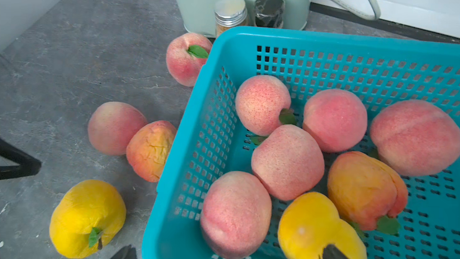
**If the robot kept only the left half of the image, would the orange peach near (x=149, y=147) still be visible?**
yes

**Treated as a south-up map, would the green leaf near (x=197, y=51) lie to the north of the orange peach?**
no

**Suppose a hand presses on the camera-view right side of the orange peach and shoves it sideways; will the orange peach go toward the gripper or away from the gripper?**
away from the gripper

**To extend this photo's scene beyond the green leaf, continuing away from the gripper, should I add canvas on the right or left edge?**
left

